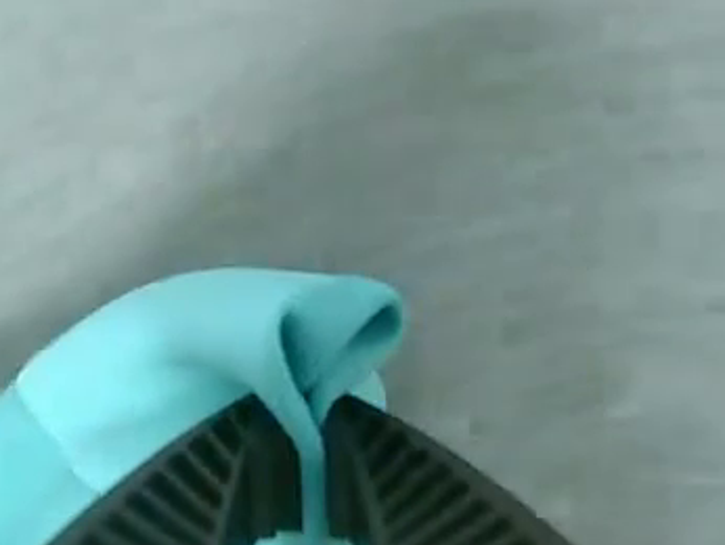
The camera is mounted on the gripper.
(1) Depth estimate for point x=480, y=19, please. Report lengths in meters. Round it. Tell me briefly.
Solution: The camera sees point x=480, y=19 at a depth of 0.30 m.
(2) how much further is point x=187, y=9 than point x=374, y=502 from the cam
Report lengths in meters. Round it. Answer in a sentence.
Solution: With point x=374, y=502 set to zero depth, point x=187, y=9 sits at 0.21 m.
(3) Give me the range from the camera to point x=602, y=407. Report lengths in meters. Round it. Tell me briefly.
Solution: The depth at point x=602, y=407 is 0.28 m.
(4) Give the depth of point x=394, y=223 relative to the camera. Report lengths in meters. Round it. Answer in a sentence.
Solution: The estimated depth of point x=394, y=223 from the camera is 0.30 m.
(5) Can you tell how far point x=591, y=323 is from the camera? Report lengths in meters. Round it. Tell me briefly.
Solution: Point x=591, y=323 appears at a camera distance of 0.28 m.
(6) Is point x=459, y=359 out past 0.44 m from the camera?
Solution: No.
